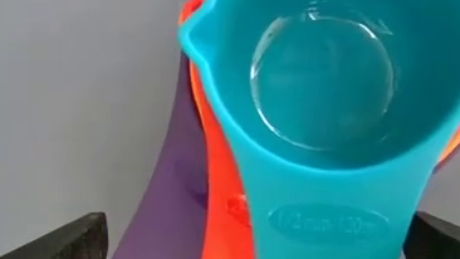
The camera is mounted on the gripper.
how far ahead along the gripper direction is the blue cup near (x=336, y=40)
That'd be 2.6 centimetres.

Shift needed to aim at the blue cup near (x=336, y=40), excluding any forward motion?
Move 2.0 centimetres to the right and 4.9 centimetres up.

